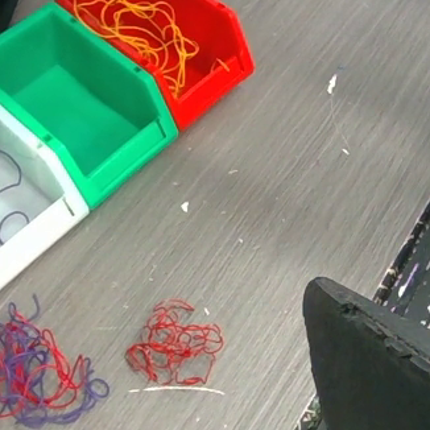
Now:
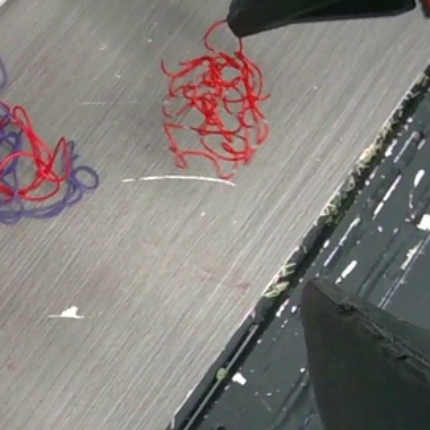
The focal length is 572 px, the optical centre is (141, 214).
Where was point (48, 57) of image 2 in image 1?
[72, 293]
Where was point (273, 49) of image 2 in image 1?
[248, 282]
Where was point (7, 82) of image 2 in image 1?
[39, 313]
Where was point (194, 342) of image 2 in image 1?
out of view
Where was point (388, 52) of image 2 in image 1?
[342, 281]
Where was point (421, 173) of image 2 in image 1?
hidden
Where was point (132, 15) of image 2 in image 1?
[137, 260]
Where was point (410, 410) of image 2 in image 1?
on the gripper
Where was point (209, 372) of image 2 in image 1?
out of view
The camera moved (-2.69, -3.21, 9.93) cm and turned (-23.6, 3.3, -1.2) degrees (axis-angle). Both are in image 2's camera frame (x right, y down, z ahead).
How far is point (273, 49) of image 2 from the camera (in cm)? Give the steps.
In image 1: (248, 282)
Lens distortion: small
With the camera's turn undone = (248, 282) rotated by (23.6, -3.3, 1.2) degrees = (218, 44)
Disparity in x = 218 - 273 = -55 px
Pixels from centre = 218 - 141 = 77 px
Depth = (focal length × move right - pixels from centre × move ahead) / disparity = (572 × (-2.69) - 77 × 9.93) / (-55) = (-1538.68 - 764.61) / (-55) = -2303.29 / (-55) = 41.9 cm
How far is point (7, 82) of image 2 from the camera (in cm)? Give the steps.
In image 1: (39, 313)
Lens distortion: small
With the camera's turn undone = (39, 313) rotated by (23.6, -3.3, 1.2) degrees = (3, 71)
Disparity in y = 71 - 82 = -11 px
Pixels from centre = 71 - 214 = -143 px
Depth = (focal length × move down - pixels from centre × move ahead) / disparity = (572 × (-3.21) - (-143) × 9.93) / (-11) = (-1836.12 - (-1419.99)) / (-11) = -416.13 / (-11) = 37.8 cm
